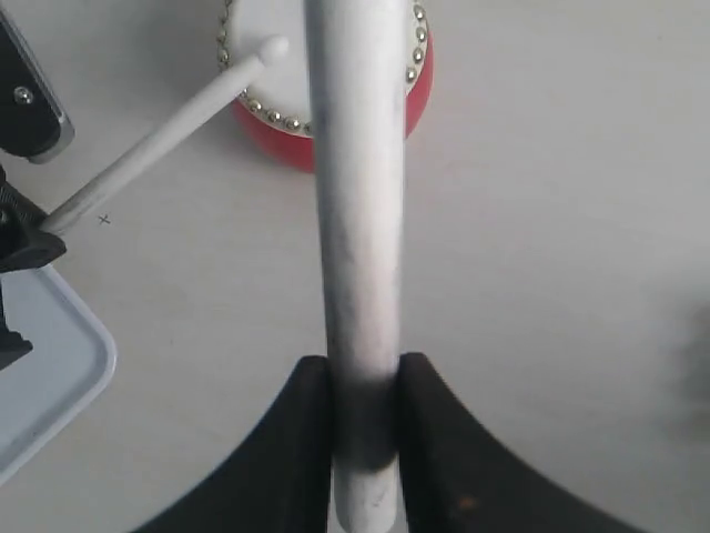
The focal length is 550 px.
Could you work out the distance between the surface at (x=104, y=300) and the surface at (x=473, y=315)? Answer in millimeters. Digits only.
266
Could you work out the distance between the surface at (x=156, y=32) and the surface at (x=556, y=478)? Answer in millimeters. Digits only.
435
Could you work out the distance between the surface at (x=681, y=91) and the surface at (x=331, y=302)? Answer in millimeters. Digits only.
409
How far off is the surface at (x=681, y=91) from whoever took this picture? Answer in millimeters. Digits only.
405
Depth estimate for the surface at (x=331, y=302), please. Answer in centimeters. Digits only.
10.1
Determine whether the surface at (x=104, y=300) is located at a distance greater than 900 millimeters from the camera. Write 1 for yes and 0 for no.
0
